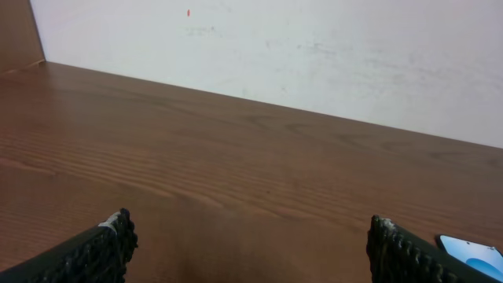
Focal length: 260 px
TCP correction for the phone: 10.9 inches right, 7.4 inches down
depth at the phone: 12.1 inches
